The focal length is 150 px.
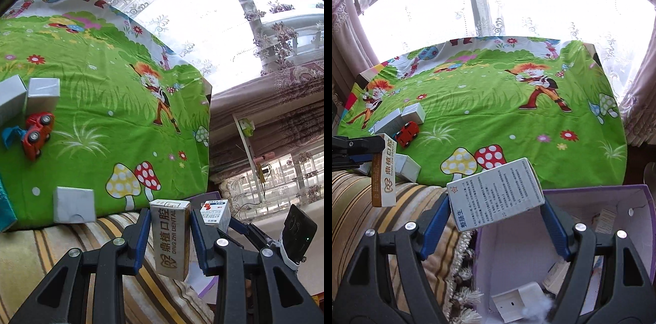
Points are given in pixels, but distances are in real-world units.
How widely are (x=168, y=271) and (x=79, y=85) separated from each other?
29.7cm

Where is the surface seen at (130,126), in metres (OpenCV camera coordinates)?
(-0.060, -0.067, 0.285)

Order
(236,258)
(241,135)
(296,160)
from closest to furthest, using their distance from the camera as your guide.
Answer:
(236,258) → (241,135) → (296,160)

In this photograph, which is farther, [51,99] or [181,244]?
[51,99]

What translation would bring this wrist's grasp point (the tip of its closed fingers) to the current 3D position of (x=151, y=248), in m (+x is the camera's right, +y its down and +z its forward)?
(-0.019, 0.061, 0.038)

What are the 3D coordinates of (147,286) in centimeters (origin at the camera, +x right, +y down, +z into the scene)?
(-1.6, 12.1, 11.4)

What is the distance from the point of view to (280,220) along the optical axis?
1.154m

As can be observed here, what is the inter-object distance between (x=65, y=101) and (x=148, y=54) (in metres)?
0.413

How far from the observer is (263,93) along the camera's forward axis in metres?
0.768

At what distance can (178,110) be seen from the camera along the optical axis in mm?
467

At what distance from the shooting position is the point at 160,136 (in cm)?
34.8

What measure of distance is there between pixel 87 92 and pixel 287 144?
1.700 metres

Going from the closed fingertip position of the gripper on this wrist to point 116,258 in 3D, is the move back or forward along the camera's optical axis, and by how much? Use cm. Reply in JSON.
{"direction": "back", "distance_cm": 6.4}

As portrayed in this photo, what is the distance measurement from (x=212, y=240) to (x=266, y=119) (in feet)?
5.434

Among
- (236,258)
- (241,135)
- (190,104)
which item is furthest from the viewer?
(241,135)

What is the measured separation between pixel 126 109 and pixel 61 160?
0.172 meters

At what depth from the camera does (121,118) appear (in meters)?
0.273

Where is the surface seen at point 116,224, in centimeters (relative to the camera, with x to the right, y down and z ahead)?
(-5.7, 7.7, 17.3)

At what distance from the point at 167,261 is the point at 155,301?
0.050m

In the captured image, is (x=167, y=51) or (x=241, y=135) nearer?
(x=167, y=51)

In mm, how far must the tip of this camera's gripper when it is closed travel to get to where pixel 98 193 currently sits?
112

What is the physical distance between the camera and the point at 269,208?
1380mm

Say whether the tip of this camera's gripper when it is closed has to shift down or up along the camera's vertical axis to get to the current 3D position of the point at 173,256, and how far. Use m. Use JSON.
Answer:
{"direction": "down", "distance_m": 0.035}

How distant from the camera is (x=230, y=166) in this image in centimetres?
130.2

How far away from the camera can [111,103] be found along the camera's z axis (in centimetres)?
26.4

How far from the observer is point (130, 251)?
70mm

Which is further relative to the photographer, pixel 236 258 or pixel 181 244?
pixel 181 244
